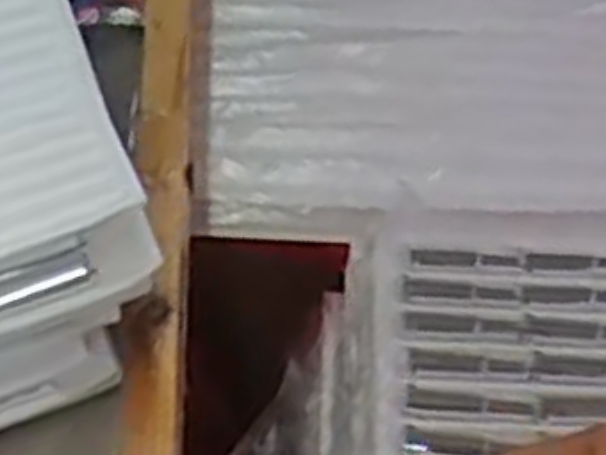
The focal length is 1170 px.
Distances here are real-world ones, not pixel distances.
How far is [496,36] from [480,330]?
0.944 feet

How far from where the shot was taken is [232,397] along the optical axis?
1118mm

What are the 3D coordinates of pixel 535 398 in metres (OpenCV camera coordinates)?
(0.142, 0.104, 0.720)

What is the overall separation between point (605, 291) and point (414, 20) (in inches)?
11.80

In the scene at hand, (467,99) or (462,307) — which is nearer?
(462,307)

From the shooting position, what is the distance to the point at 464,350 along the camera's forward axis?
0.739m

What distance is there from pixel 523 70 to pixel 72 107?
0.427 metres

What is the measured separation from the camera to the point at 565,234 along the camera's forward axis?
32.09 inches

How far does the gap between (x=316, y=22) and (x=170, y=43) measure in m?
0.219

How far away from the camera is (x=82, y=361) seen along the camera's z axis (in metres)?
0.599

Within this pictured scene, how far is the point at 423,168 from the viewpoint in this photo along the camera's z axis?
2.804ft

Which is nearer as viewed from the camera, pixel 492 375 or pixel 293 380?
pixel 492 375

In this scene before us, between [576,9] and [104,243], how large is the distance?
54.4 centimetres

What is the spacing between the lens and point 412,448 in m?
0.697

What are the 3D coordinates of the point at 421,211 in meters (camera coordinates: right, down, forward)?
(0.083, -0.011, 0.830)

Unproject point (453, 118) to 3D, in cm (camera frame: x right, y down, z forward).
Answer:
(11.3, -8.2, 89.1)

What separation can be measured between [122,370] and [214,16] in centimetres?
45.4

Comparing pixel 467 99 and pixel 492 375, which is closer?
pixel 492 375

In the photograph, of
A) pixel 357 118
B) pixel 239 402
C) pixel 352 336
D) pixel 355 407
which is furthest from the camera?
pixel 239 402

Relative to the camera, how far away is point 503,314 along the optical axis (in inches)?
29.94

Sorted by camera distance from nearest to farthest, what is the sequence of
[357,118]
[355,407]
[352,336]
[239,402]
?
[355,407]
[352,336]
[357,118]
[239,402]

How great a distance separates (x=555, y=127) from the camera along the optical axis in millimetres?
879

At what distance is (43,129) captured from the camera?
23.02 inches
